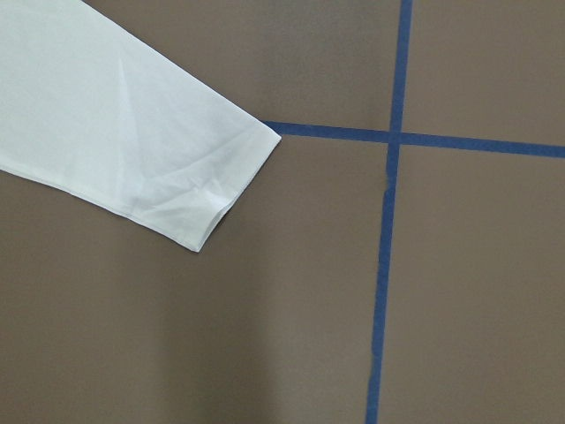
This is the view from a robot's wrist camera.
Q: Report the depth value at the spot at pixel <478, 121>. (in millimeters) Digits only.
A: 345
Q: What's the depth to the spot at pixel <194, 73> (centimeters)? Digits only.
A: 35
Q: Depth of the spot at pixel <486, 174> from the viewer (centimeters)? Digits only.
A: 34
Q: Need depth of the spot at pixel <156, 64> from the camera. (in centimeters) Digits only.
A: 35
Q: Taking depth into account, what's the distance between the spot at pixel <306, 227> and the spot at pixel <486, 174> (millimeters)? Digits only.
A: 158
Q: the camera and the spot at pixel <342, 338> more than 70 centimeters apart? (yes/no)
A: No
